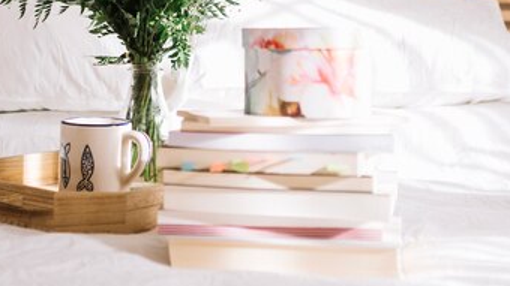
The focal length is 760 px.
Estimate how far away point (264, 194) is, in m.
0.829
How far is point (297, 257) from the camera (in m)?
0.816
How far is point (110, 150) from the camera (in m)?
0.989
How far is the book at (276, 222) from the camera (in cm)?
83.2
